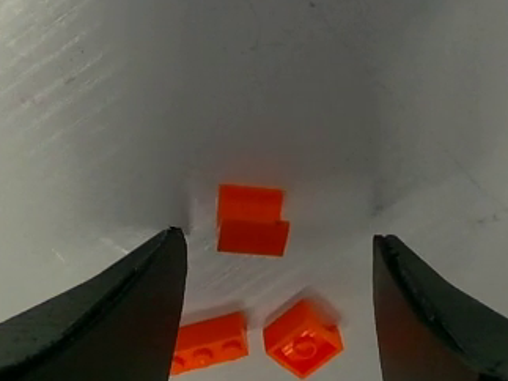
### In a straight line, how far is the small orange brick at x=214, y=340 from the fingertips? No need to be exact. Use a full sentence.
The separation between the fingertips and the small orange brick at x=214, y=340 measures 4 centimeters.

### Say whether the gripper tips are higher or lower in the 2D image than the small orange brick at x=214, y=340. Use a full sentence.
In the 2D image, the gripper tips appear higher than the small orange brick at x=214, y=340.

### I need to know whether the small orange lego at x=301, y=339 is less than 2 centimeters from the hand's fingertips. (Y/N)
N

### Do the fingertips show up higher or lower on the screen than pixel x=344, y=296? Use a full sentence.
In the picture, the fingertips appear higher than pixel x=344, y=296.

